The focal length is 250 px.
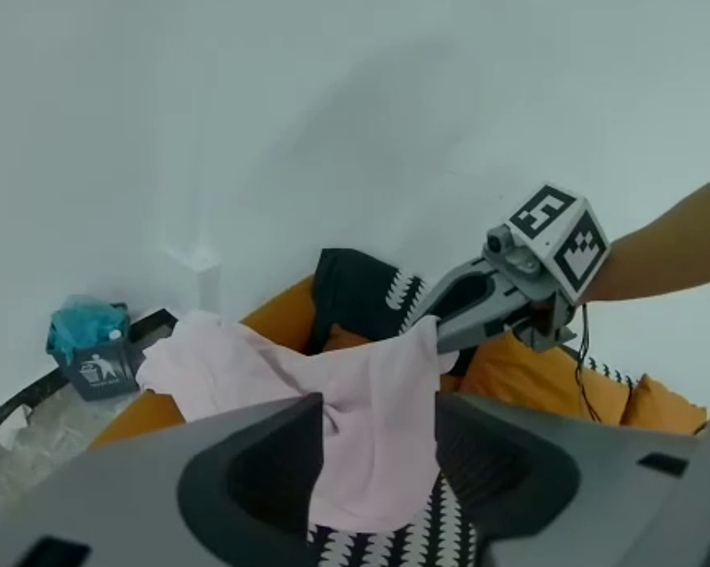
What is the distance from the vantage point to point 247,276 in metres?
0.901

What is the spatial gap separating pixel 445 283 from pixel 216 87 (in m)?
0.927

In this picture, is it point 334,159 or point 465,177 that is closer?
point 465,177

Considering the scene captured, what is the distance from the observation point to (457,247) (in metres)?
0.620

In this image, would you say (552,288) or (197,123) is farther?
(197,123)

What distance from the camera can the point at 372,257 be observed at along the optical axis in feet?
2.270

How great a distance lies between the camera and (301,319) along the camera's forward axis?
618 mm

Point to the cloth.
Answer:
[360, 417]

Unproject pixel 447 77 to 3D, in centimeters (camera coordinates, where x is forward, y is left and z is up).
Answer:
(45.4, -21.3, 49.3)

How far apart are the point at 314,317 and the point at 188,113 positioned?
32.64 inches

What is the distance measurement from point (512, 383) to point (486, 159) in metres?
0.549

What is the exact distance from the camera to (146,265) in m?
0.853

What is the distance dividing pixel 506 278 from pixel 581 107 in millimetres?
604

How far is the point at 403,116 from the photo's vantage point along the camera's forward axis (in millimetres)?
528

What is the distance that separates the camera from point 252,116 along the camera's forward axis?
2.100 feet

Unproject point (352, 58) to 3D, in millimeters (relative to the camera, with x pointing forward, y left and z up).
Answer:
(496, 17, 580)

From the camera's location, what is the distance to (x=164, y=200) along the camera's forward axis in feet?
2.685

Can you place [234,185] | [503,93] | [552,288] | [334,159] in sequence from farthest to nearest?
[234,185] > [334,159] > [503,93] > [552,288]
